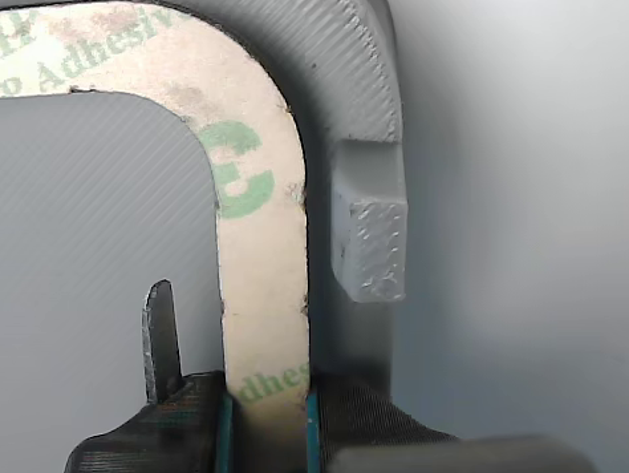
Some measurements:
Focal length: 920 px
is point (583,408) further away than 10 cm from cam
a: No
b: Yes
b
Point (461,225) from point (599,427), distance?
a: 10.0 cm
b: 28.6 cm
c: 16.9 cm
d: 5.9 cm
d
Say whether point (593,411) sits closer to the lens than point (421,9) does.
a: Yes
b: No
b
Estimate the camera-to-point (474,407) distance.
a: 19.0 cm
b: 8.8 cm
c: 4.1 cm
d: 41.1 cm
a
